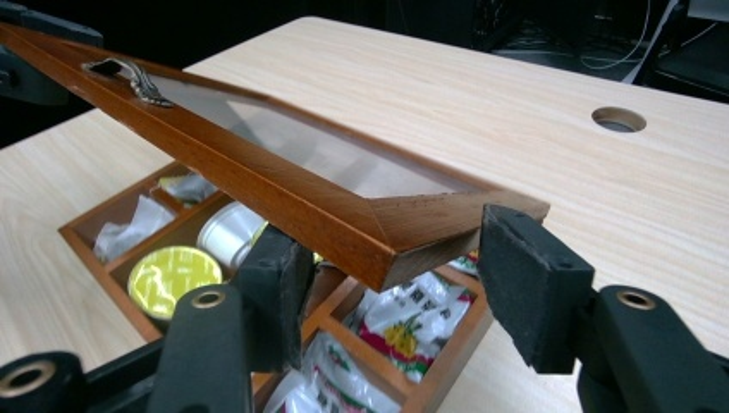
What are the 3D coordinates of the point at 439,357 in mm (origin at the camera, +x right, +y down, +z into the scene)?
(35, 69, 171)

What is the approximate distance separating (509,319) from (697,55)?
118.6 cm

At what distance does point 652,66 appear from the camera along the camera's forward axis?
0.906 m

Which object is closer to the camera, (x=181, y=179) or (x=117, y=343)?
(x=117, y=343)

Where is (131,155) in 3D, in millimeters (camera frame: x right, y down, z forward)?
(-252, -54, 402)

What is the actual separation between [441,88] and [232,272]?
13.07 inches

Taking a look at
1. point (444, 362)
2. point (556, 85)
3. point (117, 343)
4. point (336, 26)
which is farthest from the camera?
point (336, 26)

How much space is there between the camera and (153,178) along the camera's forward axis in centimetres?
28.5

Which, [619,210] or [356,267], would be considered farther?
[619,210]

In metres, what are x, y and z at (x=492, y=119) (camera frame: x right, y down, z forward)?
(0.138, -0.093, 0.401)

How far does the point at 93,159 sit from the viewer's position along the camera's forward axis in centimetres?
40.5

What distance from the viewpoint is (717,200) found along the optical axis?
296 millimetres

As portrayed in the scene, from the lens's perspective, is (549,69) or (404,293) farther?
(549,69)

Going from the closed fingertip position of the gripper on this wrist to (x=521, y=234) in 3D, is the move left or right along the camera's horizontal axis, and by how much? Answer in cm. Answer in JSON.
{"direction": "right", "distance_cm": 2.4}

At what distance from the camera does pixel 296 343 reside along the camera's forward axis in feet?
0.255

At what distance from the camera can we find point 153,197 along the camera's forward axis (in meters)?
0.274

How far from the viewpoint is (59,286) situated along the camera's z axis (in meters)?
0.283

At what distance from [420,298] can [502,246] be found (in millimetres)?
129

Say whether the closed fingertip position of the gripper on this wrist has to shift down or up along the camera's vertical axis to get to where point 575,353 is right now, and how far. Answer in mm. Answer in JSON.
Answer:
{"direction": "down", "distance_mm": 21}

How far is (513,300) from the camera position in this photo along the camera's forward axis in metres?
0.079

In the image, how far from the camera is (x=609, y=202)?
0.303 metres

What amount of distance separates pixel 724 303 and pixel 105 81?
0.356 m

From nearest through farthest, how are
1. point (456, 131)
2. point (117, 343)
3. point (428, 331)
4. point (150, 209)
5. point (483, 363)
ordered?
point (428, 331)
point (483, 363)
point (117, 343)
point (150, 209)
point (456, 131)

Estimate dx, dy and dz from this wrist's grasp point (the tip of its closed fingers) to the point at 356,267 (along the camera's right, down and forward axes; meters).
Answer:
(-0.010, 0.005, -0.041)

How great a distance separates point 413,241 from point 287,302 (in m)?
0.027

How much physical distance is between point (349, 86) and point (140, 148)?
0.255 meters

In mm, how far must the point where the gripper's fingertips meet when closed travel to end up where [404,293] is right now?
106
